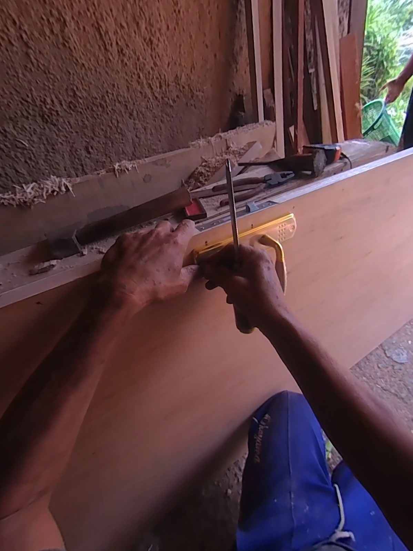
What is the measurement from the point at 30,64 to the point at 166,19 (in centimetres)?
48.7

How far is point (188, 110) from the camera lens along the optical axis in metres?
1.041

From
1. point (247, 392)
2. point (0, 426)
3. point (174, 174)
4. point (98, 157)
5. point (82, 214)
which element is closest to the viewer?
point (0, 426)

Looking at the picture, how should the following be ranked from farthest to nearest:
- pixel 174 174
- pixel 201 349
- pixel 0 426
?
pixel 174 174, pixel 201 349, pixel 0 426

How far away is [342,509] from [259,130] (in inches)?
44.16

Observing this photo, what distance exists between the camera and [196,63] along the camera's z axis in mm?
966

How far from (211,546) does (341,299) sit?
71.7 cm

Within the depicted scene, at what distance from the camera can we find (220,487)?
69.0cm

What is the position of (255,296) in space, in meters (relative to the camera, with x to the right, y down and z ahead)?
(0.058, 0.024, 0.280)

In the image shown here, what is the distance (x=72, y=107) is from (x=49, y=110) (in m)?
0.075

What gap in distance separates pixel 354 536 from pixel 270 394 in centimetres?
27.3

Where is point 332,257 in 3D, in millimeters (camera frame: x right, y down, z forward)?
(278, -40, 529)

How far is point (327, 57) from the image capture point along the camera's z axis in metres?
1.046

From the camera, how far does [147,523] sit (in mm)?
623

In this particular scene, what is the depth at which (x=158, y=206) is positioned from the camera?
0.474 meters

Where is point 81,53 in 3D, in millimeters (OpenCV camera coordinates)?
(-399, -711, 768)

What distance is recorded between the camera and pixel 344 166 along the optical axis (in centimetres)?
62.5

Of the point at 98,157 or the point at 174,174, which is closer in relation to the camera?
the point at 174,174

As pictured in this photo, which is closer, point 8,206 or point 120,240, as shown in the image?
point 120,240

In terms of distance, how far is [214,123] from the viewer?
1.120 metres

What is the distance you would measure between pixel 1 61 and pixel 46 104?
126 millimetres

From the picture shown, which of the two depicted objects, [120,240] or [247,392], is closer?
[120,240]

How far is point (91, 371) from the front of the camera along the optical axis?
224mm
